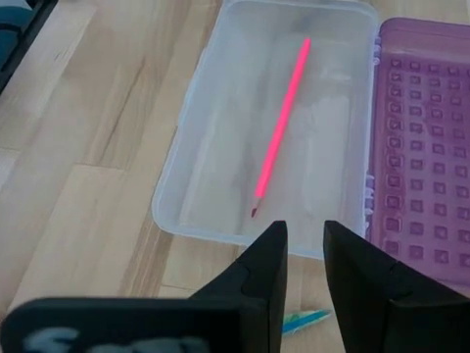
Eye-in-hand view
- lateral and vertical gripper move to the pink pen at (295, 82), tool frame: right by 0.8 centimeters, up by 3.6 centimeters
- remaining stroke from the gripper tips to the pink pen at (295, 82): 19.1 centimeters
